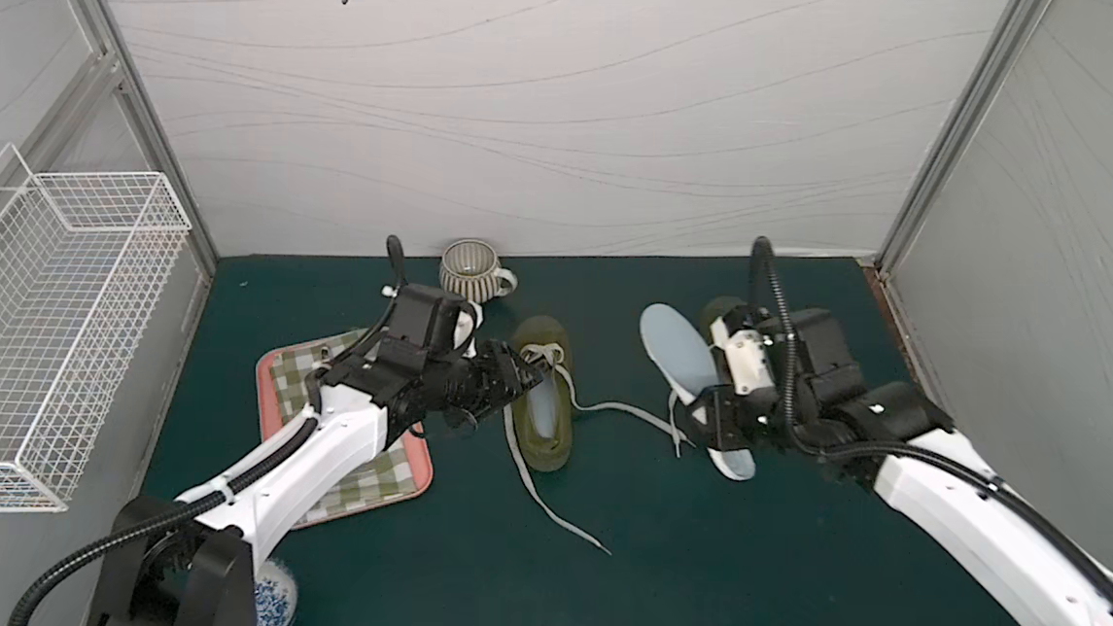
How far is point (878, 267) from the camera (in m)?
1.268
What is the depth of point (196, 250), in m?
1.202
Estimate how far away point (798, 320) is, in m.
0.609
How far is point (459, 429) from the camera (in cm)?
79.9
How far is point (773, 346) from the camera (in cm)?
62.9
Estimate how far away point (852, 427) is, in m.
0.552
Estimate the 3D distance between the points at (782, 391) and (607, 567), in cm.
38.4
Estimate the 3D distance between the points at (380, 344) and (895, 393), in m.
0.455
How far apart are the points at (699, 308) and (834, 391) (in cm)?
52.5
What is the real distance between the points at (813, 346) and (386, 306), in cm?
38.9
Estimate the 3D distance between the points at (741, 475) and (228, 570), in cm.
52.7
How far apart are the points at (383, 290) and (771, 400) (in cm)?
38.3
